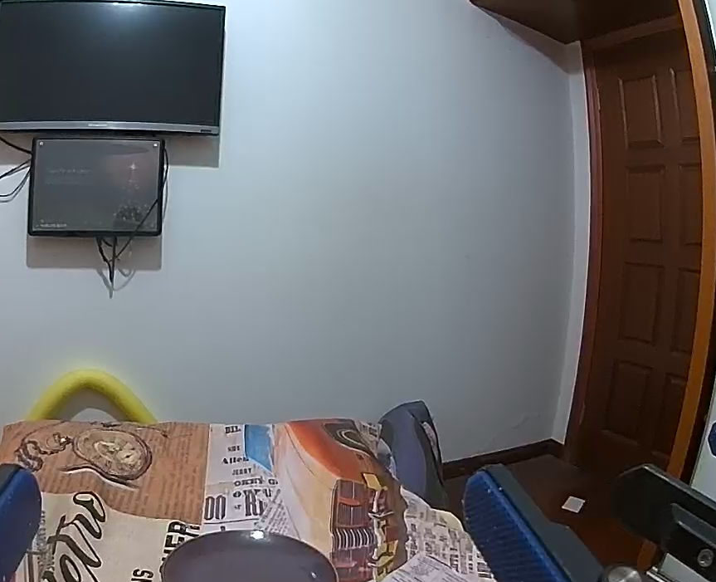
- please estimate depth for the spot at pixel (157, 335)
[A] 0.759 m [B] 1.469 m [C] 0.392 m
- B
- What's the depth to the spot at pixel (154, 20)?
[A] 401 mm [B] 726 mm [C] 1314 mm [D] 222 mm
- C
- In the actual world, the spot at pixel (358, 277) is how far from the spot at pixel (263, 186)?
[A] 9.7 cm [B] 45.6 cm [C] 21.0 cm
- B
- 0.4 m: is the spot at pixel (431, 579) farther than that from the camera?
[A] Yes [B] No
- A
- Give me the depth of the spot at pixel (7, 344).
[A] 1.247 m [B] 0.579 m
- A
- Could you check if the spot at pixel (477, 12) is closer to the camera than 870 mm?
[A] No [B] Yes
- A
